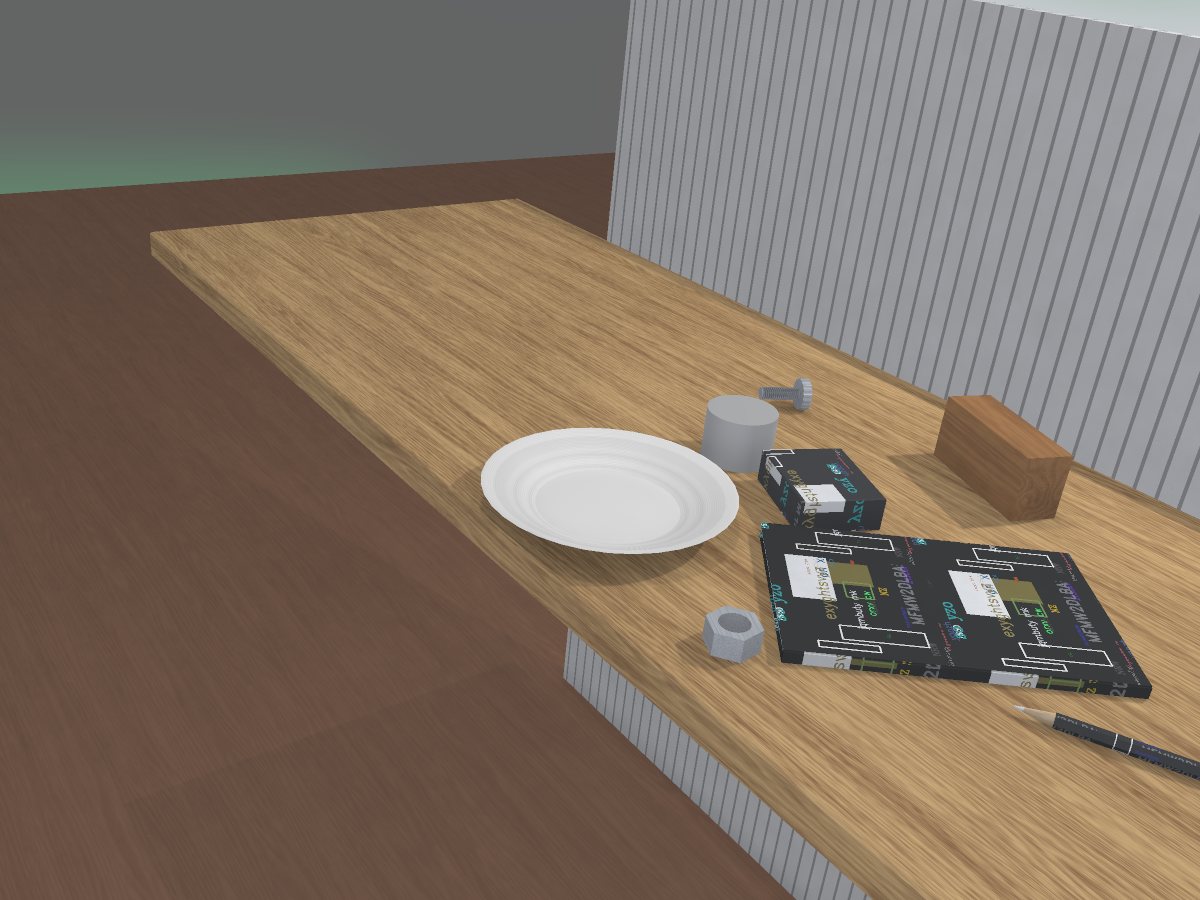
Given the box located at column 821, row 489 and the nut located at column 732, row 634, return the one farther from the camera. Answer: the box
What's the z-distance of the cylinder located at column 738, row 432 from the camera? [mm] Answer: approximately 900 millimetres
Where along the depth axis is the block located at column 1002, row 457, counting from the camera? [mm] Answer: approximately 890 millimetres
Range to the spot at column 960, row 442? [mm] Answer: approximately 942 millimetres
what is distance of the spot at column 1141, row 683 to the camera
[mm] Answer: approximately 694 millimetres
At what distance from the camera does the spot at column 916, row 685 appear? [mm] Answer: approximately 686 millimetres
